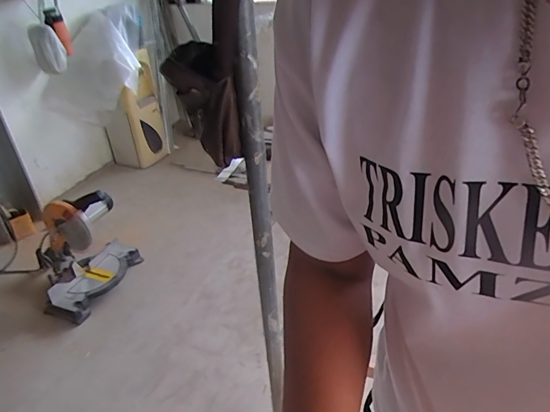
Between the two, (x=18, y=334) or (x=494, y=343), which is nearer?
(x=494, y=343)

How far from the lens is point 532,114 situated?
0.182 m

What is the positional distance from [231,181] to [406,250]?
757 millimetres

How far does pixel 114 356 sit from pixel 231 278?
0.602 meters

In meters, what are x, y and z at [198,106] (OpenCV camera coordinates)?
(-0.134, -0.173, 0.705)

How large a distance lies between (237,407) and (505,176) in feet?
4.653

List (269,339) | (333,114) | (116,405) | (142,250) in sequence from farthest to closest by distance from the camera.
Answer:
1. (142,250)
2. (116,405)
3. (269,339)
4. (333,114)

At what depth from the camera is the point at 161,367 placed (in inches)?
61.10

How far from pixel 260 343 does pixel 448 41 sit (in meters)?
1.608

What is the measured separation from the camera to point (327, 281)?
1.339 ft

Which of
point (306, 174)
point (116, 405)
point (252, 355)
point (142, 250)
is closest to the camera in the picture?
point (306, 174)

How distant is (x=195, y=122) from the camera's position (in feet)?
2.479

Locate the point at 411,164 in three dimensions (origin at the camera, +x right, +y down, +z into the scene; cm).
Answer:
(7.8, -2.4, 23.2)

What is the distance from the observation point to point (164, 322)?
5.669 ft

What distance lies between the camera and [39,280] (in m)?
1.995

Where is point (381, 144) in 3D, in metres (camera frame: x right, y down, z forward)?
(0.065, -0.038, 0.247)

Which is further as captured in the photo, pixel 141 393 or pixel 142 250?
pixel 142 250

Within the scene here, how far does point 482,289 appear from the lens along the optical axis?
0.231 meters

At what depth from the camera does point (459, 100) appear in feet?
0.660

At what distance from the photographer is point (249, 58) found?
0.682m

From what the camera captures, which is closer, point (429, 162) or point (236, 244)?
point (429, 162)

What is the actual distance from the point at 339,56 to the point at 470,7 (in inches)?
2.89

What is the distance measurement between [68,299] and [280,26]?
1.848 m
